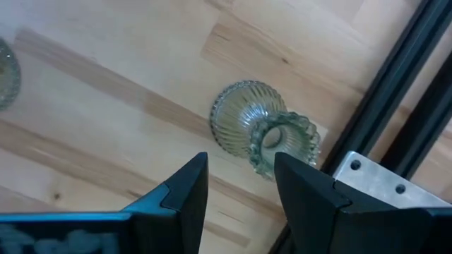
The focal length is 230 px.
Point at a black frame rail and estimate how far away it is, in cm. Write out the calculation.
Pixel: (402, 85)
Edge pixels: (375, 78), (403, 95)
Size in the image = √((403 - 375)² + (95 - 78)²) = 33 px
Physical size ≈ 2.8 cm
Distance = focal length × physical size / size in the image = 230 × 2.8 / 33 = 19.5 cm
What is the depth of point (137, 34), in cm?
18.0
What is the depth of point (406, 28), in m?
0.205
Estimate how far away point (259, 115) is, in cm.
19.6
